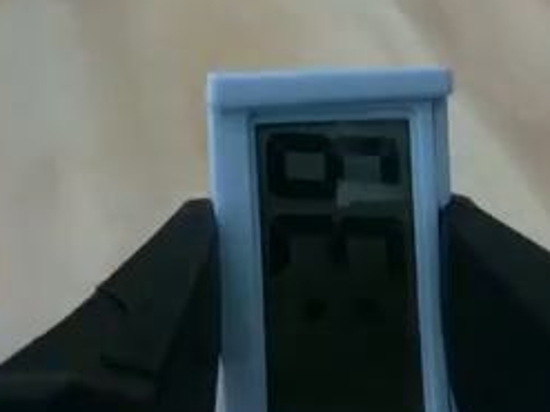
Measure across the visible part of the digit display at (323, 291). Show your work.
Actual span ~ 2.0 cm
Endpoints: (262, 295), (416, 287)
Span in pixels = sqrt((416 - 262)**2 + (295 - 287)**2) = 154 px
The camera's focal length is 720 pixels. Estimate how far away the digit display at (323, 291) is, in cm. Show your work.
Distance = focal length * actual span / span in pixels = 720 * 2.0 / 154 = 9.4 cm
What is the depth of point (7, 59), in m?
0.312
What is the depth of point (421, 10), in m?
0.262
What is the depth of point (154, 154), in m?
0.260
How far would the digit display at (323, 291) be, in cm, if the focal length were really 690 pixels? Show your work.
Distance = focal length * actual span / span in pixels = 690 * 2.0 / 154 = 9.0 cm
